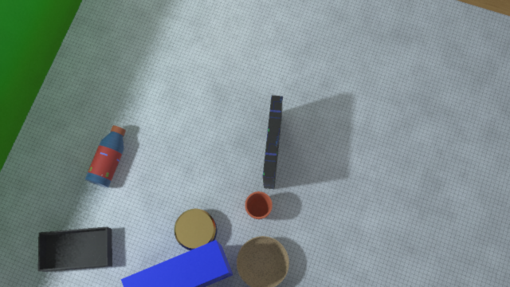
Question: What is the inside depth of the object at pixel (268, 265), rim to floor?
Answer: approximately 0.03 m

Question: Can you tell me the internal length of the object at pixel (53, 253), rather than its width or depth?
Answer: approximately 0.13 m

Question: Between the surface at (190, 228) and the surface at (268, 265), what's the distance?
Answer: approximately 0.18 m

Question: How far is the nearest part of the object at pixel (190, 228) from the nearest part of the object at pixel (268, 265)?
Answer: approximately 0.06 m

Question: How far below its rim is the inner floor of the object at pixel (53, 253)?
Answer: approximately 0.03 m

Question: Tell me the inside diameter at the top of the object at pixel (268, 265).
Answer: approximately 0.10 m

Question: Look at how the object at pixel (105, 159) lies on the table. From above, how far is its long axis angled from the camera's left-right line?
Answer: approximately 71°

